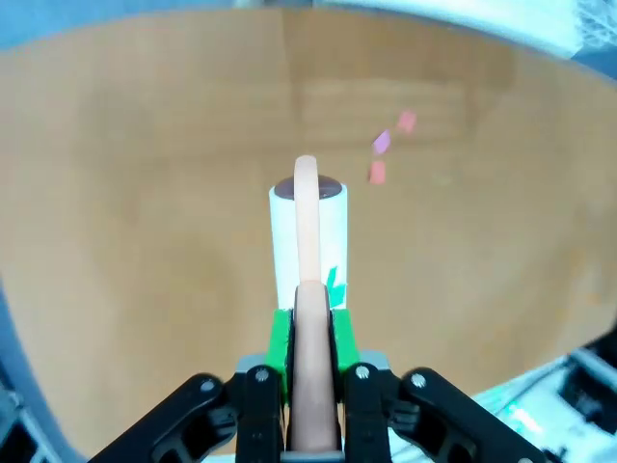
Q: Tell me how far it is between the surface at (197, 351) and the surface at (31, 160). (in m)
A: 0.303 metres or so.
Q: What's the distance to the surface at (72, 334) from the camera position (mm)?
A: 353 millimetres.
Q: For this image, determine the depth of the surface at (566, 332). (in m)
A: About 0.552 metres from the camera.
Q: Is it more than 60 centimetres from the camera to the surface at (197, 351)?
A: no
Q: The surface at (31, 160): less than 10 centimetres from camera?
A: no
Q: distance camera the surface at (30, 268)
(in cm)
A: Its depth is about 32.5 centimetres.
